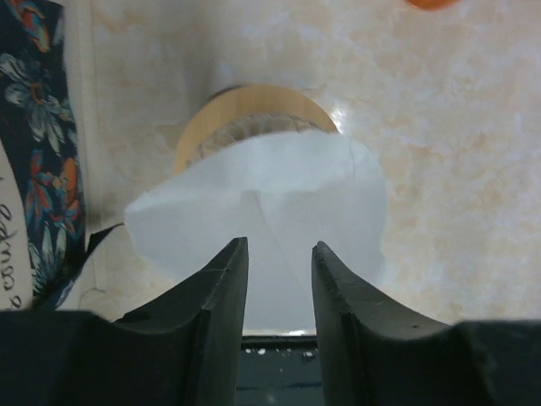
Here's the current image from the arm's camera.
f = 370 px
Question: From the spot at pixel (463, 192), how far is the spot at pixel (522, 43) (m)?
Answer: 0.177 m

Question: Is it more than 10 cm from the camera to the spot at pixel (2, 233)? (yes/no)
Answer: yes

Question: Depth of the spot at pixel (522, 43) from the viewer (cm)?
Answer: 39.8 cm

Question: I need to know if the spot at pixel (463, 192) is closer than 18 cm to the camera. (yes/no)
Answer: no

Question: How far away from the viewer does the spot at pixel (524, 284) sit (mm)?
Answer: 519 mm

